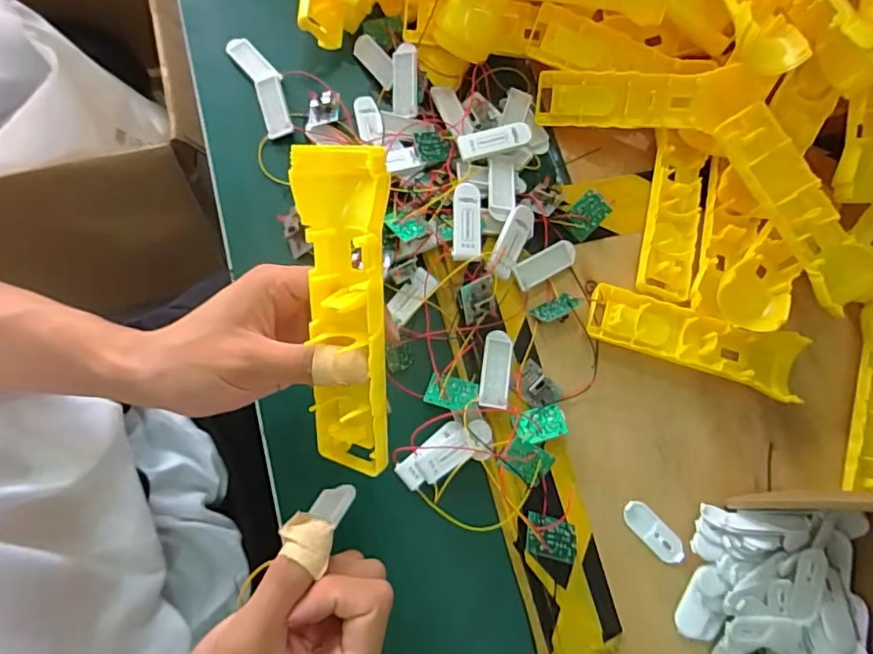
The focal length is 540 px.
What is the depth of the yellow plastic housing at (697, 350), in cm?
40.4
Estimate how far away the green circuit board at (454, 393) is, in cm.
39.1
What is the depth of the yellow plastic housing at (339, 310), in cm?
26.5
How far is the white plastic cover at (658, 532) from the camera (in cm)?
37.8
